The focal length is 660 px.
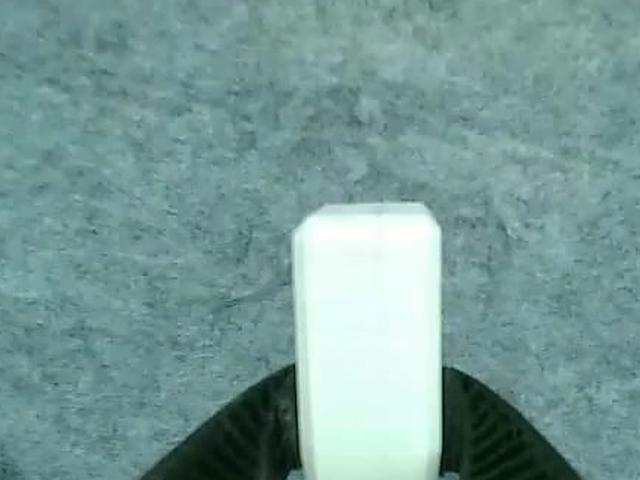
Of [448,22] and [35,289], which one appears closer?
[448,22]

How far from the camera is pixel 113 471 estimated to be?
0.695 feet

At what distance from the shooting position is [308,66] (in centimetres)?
16.2

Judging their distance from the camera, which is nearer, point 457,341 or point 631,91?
point 631,91

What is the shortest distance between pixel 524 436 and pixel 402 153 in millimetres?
83

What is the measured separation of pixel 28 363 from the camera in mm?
199

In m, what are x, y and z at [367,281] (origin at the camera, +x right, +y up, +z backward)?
(0.008, -0.007, -0.105)

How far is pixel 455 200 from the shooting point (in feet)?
0.554

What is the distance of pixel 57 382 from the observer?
0.657ft

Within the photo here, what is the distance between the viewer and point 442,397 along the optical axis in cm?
11.8

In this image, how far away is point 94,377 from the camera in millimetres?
199

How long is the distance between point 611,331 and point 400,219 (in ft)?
0.338

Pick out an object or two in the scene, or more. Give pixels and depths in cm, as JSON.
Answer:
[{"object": "white block", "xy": [366, 339], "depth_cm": 10.6}, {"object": "grey carpet", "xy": [631, 88], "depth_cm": 15.4}]

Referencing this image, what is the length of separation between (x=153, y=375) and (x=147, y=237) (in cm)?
4.3

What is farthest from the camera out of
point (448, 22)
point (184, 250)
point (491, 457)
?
point (184, 250)

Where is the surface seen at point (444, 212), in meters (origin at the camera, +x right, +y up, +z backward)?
(0.032, 0.007, -0.170)

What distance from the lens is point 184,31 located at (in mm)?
162

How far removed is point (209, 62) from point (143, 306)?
0.069 metres
